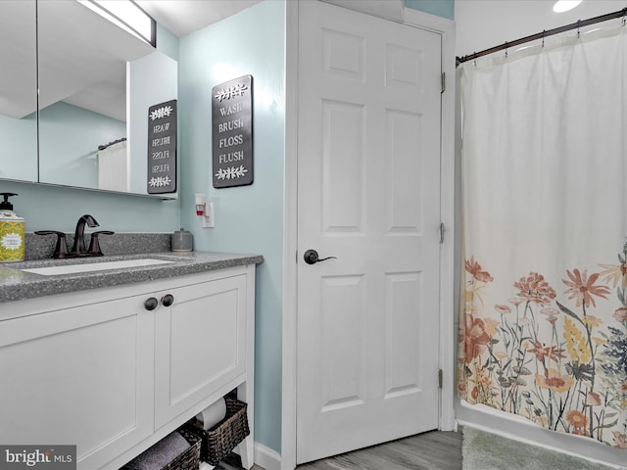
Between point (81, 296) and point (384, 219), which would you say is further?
point (384, 219)

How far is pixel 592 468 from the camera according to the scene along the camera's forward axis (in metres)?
1.46

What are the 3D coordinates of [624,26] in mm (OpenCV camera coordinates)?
(1353, -905, 1390)

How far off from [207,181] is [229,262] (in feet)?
2.03

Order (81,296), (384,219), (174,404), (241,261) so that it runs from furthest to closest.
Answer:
(384,219)
(241,261)
(174,404)
(81,296)

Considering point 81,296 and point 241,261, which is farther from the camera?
point 241,261

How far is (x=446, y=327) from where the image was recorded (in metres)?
1.77

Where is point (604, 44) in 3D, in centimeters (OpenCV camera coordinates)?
(131, -85, 143)

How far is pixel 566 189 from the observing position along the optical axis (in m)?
1.51

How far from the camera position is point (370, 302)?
5.32 feet

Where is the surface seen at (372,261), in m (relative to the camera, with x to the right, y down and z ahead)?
(0.30, 0.14, 1.62)

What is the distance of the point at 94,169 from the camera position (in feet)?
4.66

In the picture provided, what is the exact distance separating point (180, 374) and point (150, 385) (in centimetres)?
12

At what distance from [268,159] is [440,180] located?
94 cm

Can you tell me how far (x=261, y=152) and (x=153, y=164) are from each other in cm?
62

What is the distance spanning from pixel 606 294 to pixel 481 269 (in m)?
0.51

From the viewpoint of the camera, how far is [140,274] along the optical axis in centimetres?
92

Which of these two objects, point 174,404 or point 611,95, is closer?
point 174,404

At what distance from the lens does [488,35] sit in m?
1.74

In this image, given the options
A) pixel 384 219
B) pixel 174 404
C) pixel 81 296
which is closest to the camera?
pixel 81 296

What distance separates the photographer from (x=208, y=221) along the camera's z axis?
1.70 m

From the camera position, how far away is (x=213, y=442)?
1247 mm

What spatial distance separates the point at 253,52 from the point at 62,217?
1.15 metres
